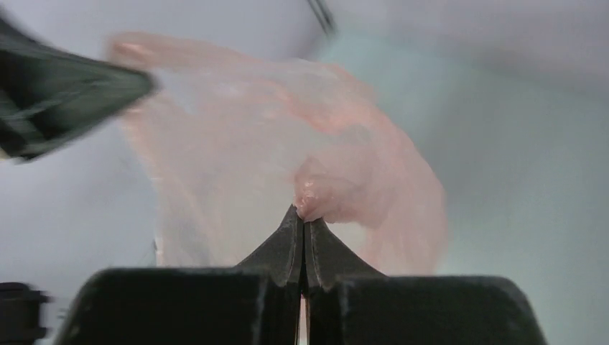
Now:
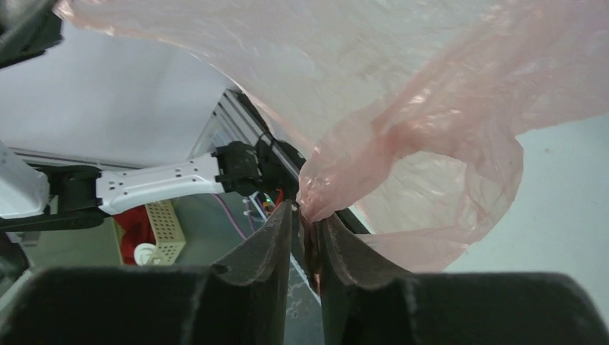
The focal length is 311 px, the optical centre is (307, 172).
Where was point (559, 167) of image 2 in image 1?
hidden
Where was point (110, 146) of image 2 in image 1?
hidden
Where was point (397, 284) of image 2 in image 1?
on the gripper
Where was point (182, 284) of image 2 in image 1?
on the gripper
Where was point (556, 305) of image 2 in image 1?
on the gripper
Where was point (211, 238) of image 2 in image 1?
out of view
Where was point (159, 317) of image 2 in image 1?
on the gripper
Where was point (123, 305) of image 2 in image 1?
on the gripper
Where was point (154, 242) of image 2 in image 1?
out of view
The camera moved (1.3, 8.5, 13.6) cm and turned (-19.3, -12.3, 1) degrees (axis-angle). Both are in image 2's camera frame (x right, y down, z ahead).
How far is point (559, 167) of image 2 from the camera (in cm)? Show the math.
Match in image 1: hidden, so can't triangulate
Estimated depth ~ 36.6 cm
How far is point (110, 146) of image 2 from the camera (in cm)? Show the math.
Match in image 1: hidden, so can't triangulate
Estimated depth ~ 73.7 cm
